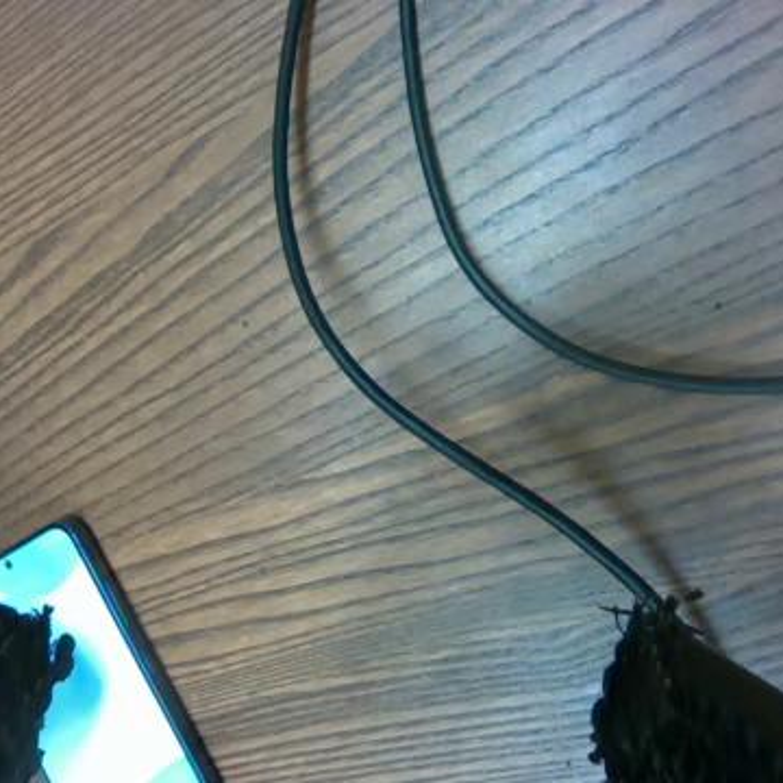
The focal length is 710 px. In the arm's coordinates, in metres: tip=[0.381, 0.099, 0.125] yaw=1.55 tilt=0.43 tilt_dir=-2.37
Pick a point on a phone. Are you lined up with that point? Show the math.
Phone: at (118, 736)
Going straight down, the gripper lands at: (468, 452)
Gap right in the picture ≈ -0.131 m
Gap up in the picture ≈ -0.124 m
Picture right, in the arm's axes = (cos(yaw), sin(yaw)) = (cos(1.55), sin(1.55)) = (0.021, 1.000)
Picture up, in the arm's axes = (-sin(yaw), cos(yaw)) = (-1.000, 0.021)
Move = gap right * picture right + gap up * picture up = -0.131 * (0.021, 1.000) + (-0.124) * (-1.000, 0.021) = (0.121, -0.134) m
New position = tip + move = (0.381, 0.099) + (0.121, -0.134) = (0.502, -0.035) m
Distance to move = sqrt(0.121^2 + (-0.134)^2) = 0.181 m
Lined up (within 0.02 m)? 0.181 >= 0.02, so no
